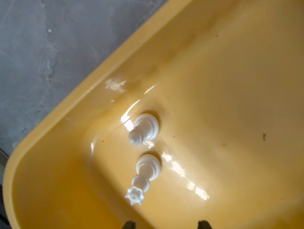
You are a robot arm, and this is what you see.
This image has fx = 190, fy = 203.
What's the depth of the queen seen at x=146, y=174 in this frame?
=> Approximately 142 mm.
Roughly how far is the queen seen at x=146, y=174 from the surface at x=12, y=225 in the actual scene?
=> Approximately 82 mm.
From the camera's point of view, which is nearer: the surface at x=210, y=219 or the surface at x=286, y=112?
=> The surface at x=286, y=112.
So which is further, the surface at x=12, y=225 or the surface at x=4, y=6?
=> The surface at x=4, y=6.
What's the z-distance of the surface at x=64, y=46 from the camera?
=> Approximately 156 mm.
